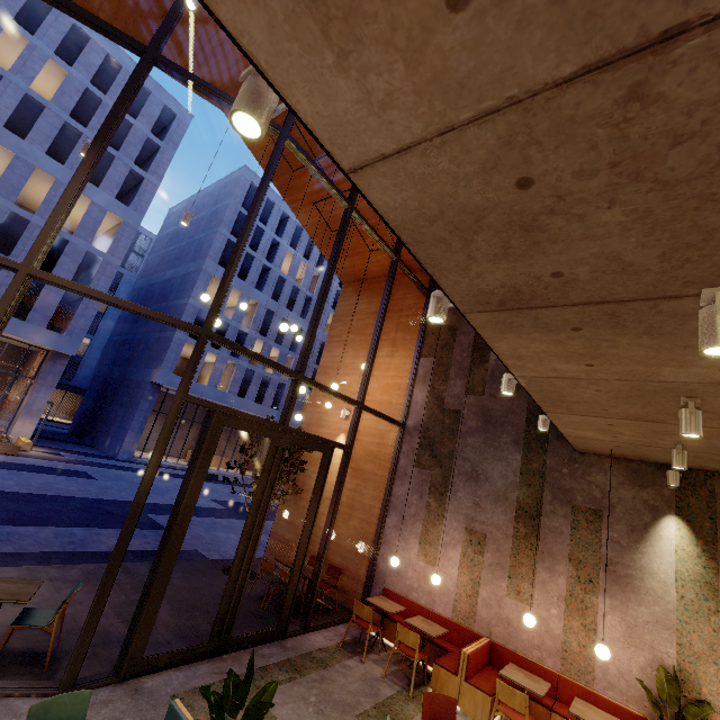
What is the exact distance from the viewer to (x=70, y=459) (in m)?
21.4

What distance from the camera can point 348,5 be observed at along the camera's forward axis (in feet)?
3.70

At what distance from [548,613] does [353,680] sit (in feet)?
12.0

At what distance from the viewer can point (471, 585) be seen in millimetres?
7434

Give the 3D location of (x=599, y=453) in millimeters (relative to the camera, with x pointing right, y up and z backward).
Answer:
(4578, -1799, -6895)

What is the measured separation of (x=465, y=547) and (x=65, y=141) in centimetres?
3430

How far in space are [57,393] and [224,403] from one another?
32.6m

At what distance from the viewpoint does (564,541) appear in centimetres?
680

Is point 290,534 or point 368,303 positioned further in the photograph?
point 368,303

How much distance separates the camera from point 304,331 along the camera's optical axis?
3875 cm

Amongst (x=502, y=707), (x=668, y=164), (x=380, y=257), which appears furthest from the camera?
(x=380, y=257)

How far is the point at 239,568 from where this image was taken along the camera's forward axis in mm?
5906

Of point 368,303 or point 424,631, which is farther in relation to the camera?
point 368,303

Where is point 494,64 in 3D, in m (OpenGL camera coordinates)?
(0.44, 0.97, -1.18)

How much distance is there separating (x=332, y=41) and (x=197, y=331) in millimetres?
4777

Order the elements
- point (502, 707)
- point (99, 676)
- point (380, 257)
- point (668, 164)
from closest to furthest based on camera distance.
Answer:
point (668, 164) < point (99, 676) < point (502, 707) < point (380, 257)

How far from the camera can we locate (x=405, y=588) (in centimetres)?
819

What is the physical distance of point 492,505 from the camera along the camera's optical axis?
7.77 meters

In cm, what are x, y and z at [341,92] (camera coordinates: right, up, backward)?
(-7, 104, -140)

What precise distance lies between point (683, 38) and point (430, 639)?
8.86m

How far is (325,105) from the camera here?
1465 mm

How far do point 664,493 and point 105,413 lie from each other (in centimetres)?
3673

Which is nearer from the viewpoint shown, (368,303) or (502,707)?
(502,707)
